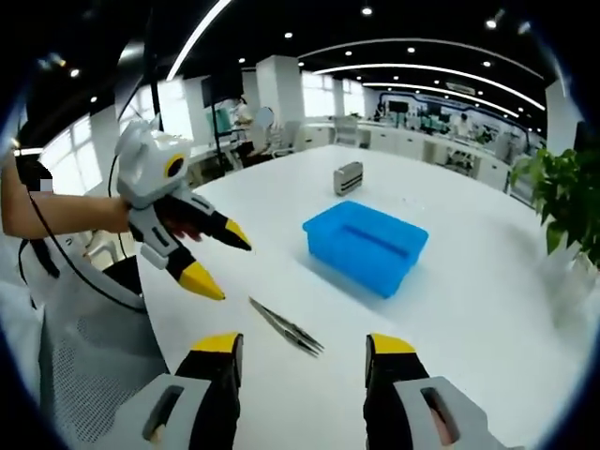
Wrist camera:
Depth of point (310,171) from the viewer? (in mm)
It's about 695 millimeters away.

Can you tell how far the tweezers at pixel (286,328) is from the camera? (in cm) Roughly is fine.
Its depth is about 22 centimeters.

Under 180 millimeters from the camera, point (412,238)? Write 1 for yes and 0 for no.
0

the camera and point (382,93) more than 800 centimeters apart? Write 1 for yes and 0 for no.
0

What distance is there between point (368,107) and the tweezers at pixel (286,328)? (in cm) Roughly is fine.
Roughly 693 centimeters.

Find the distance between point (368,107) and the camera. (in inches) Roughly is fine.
That's 201 inches.

